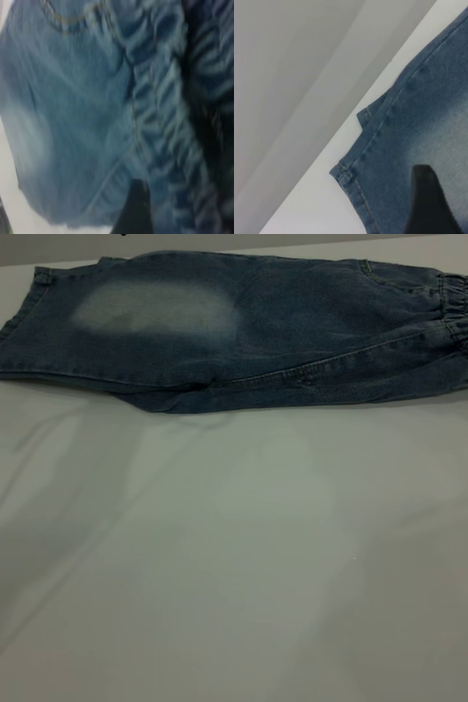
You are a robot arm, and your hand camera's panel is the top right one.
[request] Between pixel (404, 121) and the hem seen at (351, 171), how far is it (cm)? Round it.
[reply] The distance is about 9 centimetres.
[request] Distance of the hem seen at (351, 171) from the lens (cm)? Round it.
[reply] 36 centimetres.
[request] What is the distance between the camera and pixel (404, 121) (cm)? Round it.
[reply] About 32 centimetres from the camera.
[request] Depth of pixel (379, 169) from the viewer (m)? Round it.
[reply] 0.34 metres or so.
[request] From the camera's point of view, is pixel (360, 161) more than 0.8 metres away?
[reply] no
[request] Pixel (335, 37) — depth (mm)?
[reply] It's 397 millimetres away.
